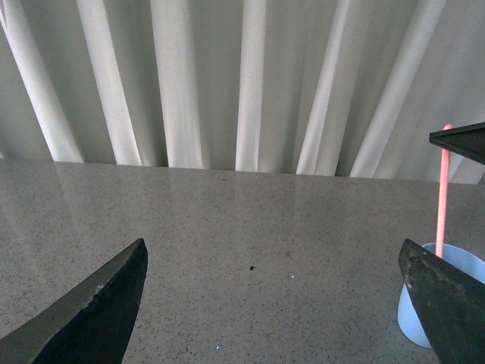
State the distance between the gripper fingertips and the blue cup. ~0.335 m
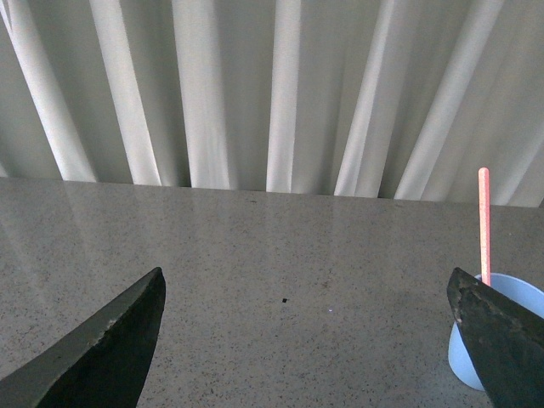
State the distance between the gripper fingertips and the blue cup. ~0.335 m
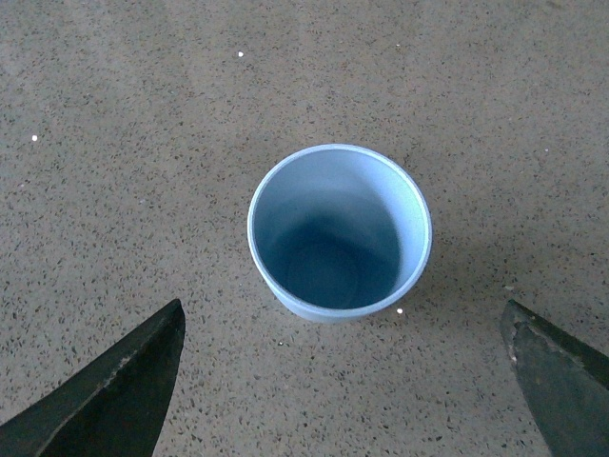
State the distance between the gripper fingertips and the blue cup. ~0.134 m
